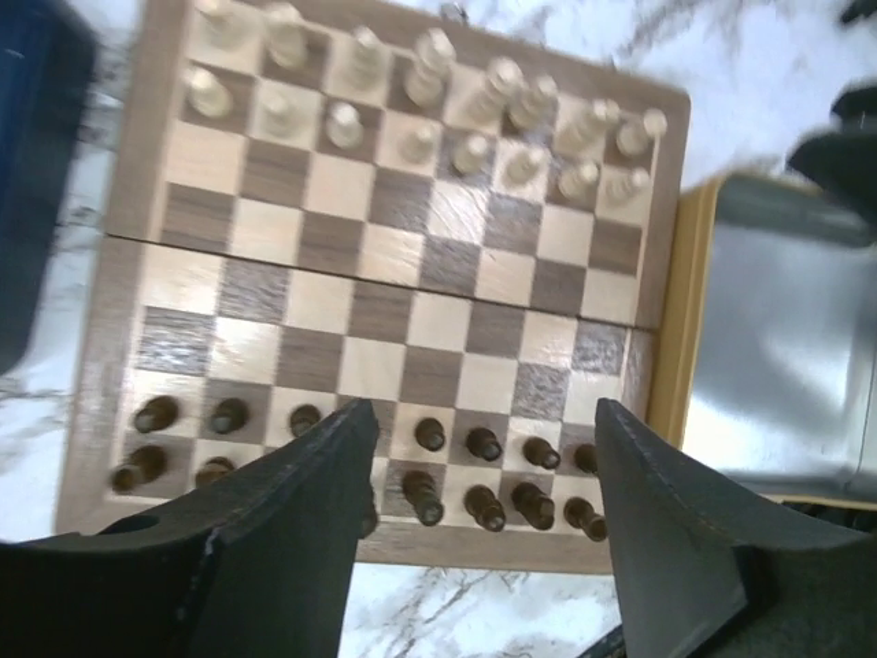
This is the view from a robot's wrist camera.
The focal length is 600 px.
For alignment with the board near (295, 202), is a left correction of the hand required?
Yes.
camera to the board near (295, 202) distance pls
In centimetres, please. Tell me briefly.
Approximately 29.1 centimeters.
